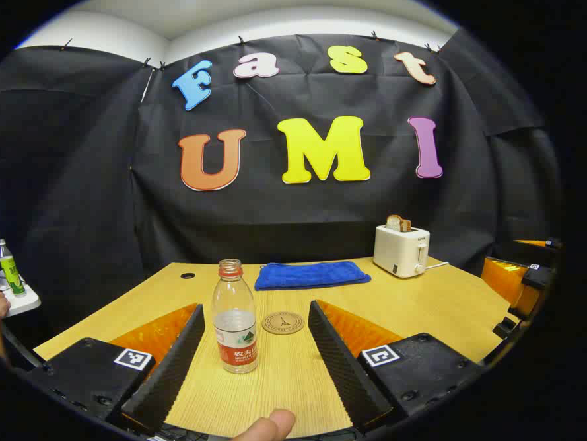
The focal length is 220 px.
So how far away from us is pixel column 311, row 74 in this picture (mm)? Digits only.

726

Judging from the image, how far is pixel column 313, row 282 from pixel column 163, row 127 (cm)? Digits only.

95.5

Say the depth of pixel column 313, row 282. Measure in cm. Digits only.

56.2

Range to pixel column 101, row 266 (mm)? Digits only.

564

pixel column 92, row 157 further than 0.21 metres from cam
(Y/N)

Y

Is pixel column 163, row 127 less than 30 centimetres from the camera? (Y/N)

N

